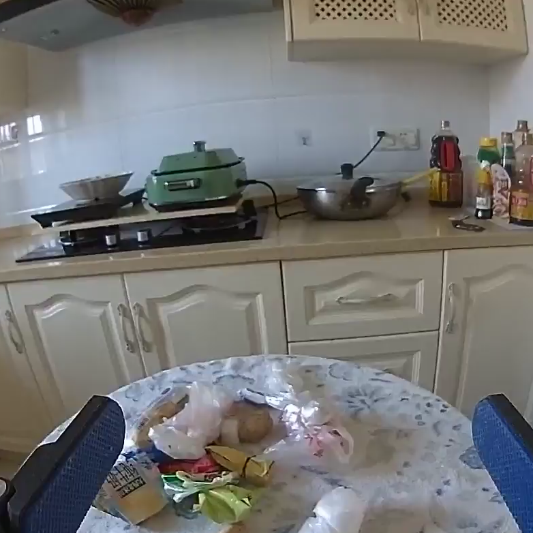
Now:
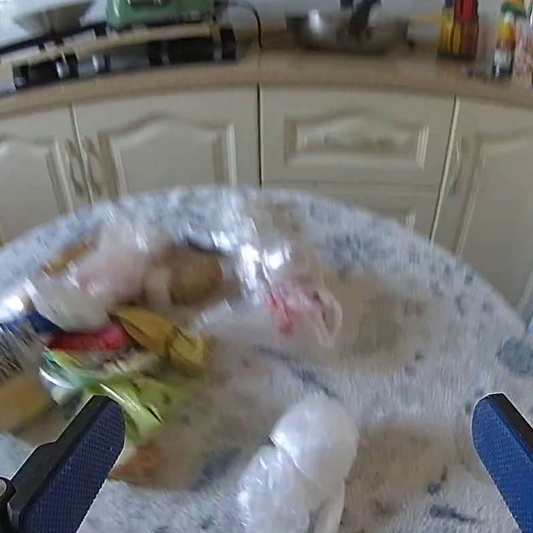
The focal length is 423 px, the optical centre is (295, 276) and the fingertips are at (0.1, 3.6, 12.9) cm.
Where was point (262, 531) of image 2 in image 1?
out of view
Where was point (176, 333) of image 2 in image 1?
[249, 460]
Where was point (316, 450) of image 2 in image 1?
[340, 514]
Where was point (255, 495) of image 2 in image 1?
out of view
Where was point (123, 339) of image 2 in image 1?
[211, 464]
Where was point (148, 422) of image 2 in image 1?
[241, 509]
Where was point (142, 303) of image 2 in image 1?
[219, 442]
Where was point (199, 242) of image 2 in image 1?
[255, 401]
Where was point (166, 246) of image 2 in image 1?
[231, 404]
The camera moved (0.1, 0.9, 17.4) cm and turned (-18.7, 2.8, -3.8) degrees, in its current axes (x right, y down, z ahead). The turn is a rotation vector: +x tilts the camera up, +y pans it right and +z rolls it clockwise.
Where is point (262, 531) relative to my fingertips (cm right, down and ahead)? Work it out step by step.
Same point in image 1: out of view, so can't triangulate
Estimated depth ~ 17.1 cm
Right of the camera ~ -1.5 cm
Down from the camera ~ 12.0 cm
From the fingertips = (right, down, depth) - fingertips = (-1.5, 12.0, 17.1) - (0.1, 3.6, 12.9) = (-1.6, 8.4, 4.2) cm
If I closed now, would that point be between the fingertips? no
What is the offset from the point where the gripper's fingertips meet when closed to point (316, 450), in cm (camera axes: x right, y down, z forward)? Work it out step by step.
Same point in image 1: (340, 514)
Lens distortion: too large to triangulate
Estimated depth ~ 18.4 cm
Right of the camera ~ 1.0 cm
Down from the camera ~ 8.1 cm
From the fingertips = (right, down, depth) - fingertips = (1.0, 8.1, 18.4) - (0.1, 3.6, 12.9) = (0.9, 4.5, 5.5) cm
If I closed now, would that point be between the fingertips? no
